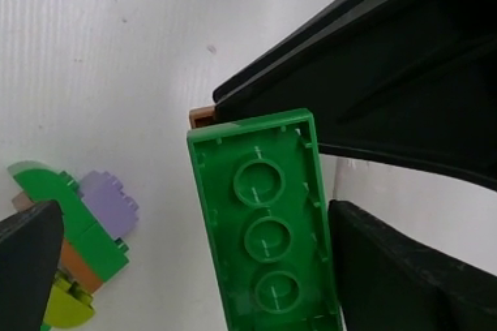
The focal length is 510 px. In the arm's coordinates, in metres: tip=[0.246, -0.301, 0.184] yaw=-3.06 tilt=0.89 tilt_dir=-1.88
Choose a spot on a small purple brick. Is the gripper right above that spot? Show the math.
Small purple brick: at (110, 206)
Going straight down, the gripper lands at: (191, 211)
Gap right in the image ≈ 0.010 m, ignoring height (the point only appears left of the landing spot because of the viewpoint)
Gap up in the image ≈ -0.024 m
Image right, in the arm's axes = (cos(yaw), sin(yaw)) = (cos(-3.06), sin(-3.06)) = (-0.997, -0.082)
Image up, in the arm's axes = (-sin(yaw), cos(yaw)) = (0.082, -0.997)
Move = gap right × image right + gap up × image up = 0.010 × (-0.997, -0.082) + (-0.024) × (0.082, -0.997) = (-0.012, 0.023) m
Target = tip + move = (0.246, -0.301) + (-0.012, 0.023) = (0.234, -0.278) m
Distance to move = √((-0.012)² + 0.023²) = 0.026 m
Lined up (within 0.02 m)? 0.026 ≥ 0.02, so no
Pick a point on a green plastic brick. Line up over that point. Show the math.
Green plastic brick: at (255, 164)
Going straight down, the gripper lands at: (191, 211)
Gap right in the image ≈ 0.008 m
Gap up in the image ≈ 0.015 m
Image right, in the arm's axes = (cos(yaw), sin(yaw)) = (cos(-3.06), sin(-3.06)) = (-0.997, -0.082)
Image up, in the arm's axes = (-sin(yaw), cos(yaw)) = (0.082, -0.997)
Move = gap right × image right + gap up × image up = 0.008 × (-0.997, -0.082) + 0.015 × (0.082, -0.997) = (-0.007, -0.016) m
Target = tip + move = (0.246, -0.301) + (-0.007, -0.016) = (0.239, -0.317) m
Distance to move = √((-0.007)² + (-0.016)²) = 0.017 m
Lined up already (within 0.02 m)? 0.017 < 0.02, so yes
